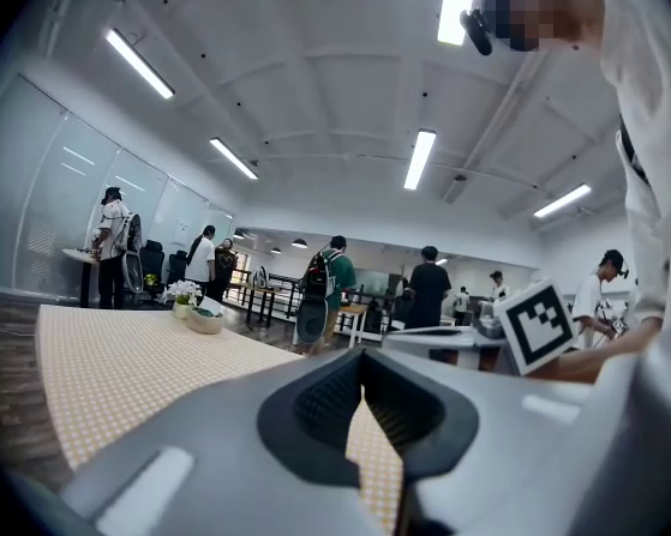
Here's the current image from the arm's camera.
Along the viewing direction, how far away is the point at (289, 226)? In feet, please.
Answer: 13.9 feet.
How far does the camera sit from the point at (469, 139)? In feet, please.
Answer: 6.6 feet.
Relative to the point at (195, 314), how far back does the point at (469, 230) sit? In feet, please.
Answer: 8.6 feet.
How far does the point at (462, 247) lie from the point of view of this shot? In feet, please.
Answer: 11.0 feet.
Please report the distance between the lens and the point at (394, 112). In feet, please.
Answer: 6.9 feet.
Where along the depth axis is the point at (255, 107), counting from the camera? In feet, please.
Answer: 7.8 feet.
